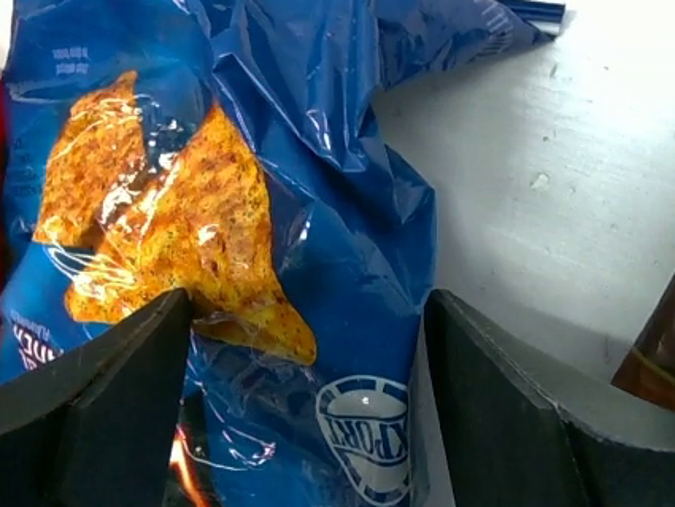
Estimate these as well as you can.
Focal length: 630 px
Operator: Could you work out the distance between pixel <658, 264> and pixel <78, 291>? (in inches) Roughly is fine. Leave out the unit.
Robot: 5
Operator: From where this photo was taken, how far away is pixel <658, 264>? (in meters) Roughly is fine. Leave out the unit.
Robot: 0.13
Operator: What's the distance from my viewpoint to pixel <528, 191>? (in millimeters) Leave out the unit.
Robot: 139
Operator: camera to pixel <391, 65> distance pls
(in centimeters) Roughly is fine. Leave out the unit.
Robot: 12
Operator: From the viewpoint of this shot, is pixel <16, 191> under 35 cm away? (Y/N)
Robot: Y.
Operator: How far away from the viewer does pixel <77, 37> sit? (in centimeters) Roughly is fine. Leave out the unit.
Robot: 15
